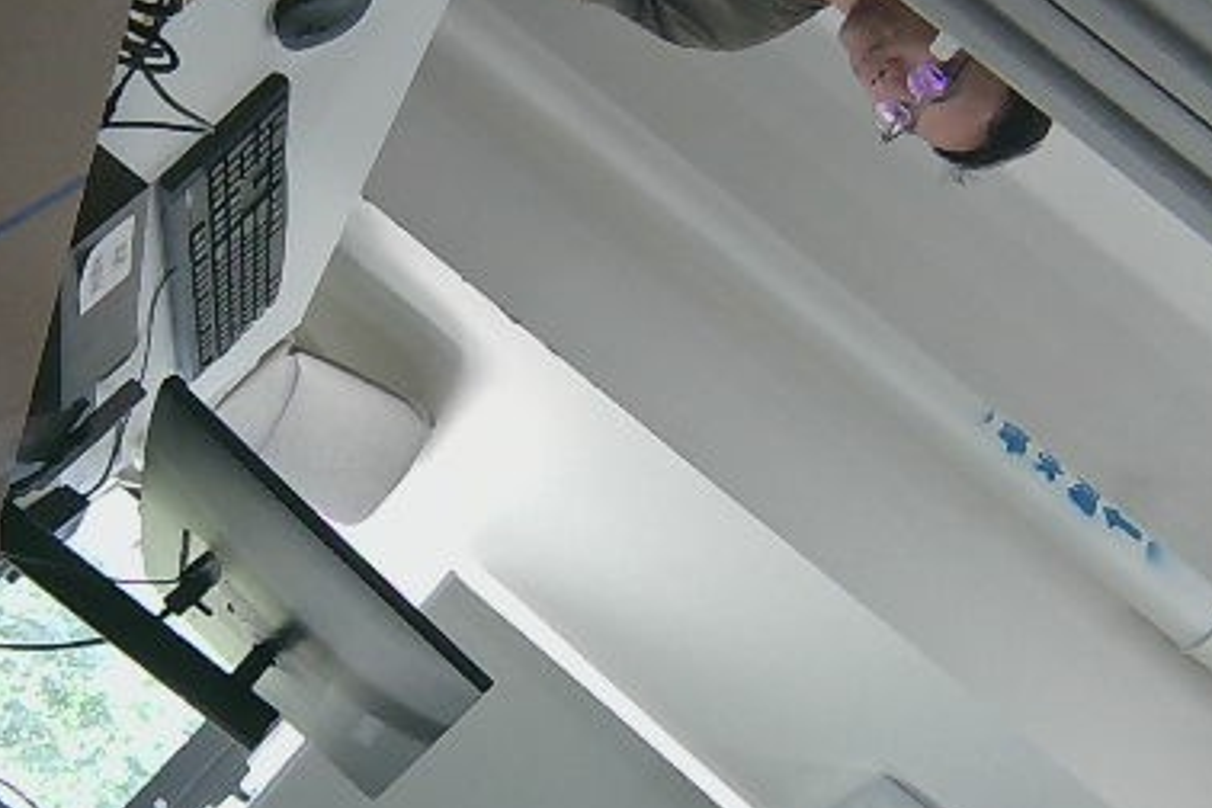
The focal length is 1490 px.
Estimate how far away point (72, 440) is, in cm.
126.2
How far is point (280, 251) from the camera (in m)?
1.512
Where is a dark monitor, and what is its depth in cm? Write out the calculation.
Location: (363, 678)
Endpoints: (145, 467), (429, 742)
Size in the image = √((429 - 145)² + (742 - 467)²) = 395 px
Real size ≈ 30.8 cm
Depth = focal length · real size / size in the image = 1490 · 30.8 / 395 = 116.2 cm
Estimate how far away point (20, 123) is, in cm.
69.5
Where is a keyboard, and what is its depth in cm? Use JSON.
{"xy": [229, 187], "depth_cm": 124.5}
